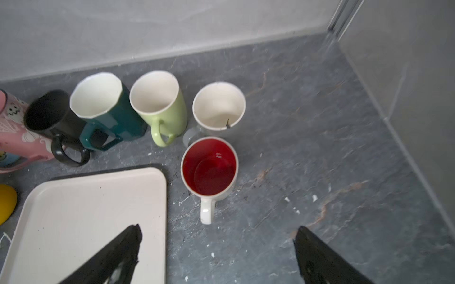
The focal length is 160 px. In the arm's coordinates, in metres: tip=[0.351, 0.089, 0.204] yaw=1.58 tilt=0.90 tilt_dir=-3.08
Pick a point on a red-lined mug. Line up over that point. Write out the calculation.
Red-lined mug: at (209, 169)
Going straight down, the gripper lands at: (224, 225)
Error right in the picture ≈ -0.026 m
Error up in the picture ≈ 0.090 m
Picture right, in the arm's axes = (cos(yaw), sin(yaw)) = (cos(1.58), sin(1.58)) = (-0.009, 1.000)
Picture up, in the arm's axes = (-sin(yaw), cos(yaw)) = (-1.000, -0.009)
Move = error right × picture right + error up × picture up = -0.026 × (-0.009, 1.000) + 0.090 × (-1.000, -0.009) = (-0.090, -0.027) m
Target = tip + move = (0.351, 0.089) + (-0.090, -0.027) = (0.261, 0.062) m
Length of the move = √((-0.090)² + (-0.027)²) = 0.094 m
Lined up already (within 0.02 m)? 0.094 ≥ 0.02, so no
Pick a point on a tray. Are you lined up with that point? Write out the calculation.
Tray: at (86, 221)
Going straight down, the gripper lands at: (224, 225)
Error right in the picture ≈ -0.249 m
Error up in the picture ≈ 0.008 m
Picture right, in the arm's axes = (cos(yaw), sin(yaw)) = (cos(1.58), sin(1.58)) = (-0.009, 1.000)
Picture up, in the arm's axes = (-sin(yaw), cos(yaw)) = (-1.000, -0.009)
Move = error right × picture right + error up × picture up = -0.249 × (-0.009, 1.000) + 0.008 × (-1.000, -0.009) = (-0.006, -0.249) m
Target = tip + move = (0.351, 0.089) + (-0.006, -0.249) = (0.345, -0.160) m
Length of the move = √((-0.006)² + (-0.249)²) = 0.249 m
Lined up (within 0.02 m)? 0.249 ≥ 0.02, so no
